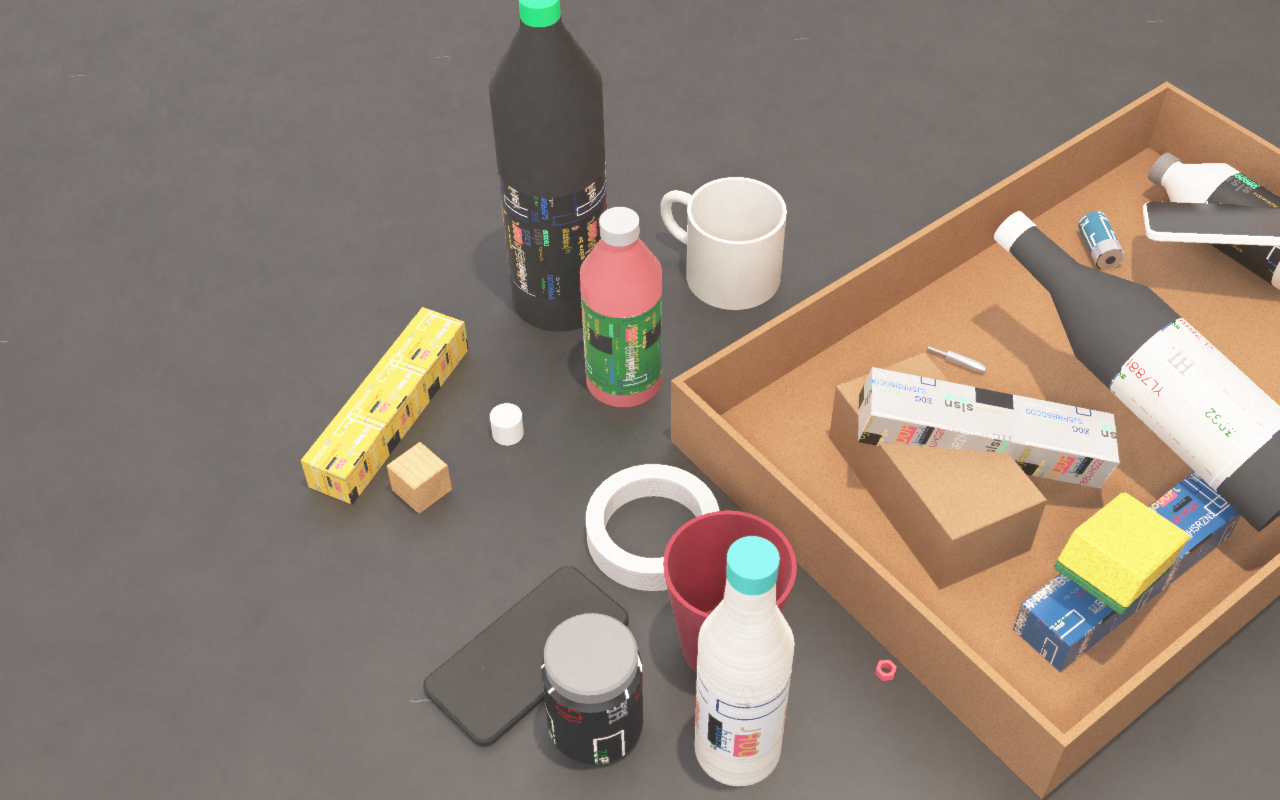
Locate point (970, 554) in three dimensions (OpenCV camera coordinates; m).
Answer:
(0.243, 0.114, 1.076)

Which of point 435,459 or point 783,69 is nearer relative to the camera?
point 435,459

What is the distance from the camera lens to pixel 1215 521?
42.88 inches

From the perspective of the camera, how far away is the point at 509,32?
1565 mm

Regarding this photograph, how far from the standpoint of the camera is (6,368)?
1.26m

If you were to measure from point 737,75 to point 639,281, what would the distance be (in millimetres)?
470

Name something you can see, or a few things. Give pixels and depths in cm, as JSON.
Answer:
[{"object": "jar", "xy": [593, 688], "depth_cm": 93.8}, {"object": "box", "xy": [941, 491], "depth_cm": 107.4}]

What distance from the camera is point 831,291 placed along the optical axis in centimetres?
120.1

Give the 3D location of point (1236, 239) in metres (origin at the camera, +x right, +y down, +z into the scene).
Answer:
(0.501, -0.135, 1.226)

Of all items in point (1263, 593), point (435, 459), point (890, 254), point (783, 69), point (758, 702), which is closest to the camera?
point (758, 702)

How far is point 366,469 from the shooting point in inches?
45.63

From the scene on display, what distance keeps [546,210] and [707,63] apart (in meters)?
0.43

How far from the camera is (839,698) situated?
1041 millimetres

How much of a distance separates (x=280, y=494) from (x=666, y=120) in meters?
0.56

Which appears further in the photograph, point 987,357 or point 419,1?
point 419,1

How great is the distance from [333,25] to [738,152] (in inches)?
18.89

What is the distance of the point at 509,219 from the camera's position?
120.2 centimetres

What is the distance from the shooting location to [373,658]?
3.500ft
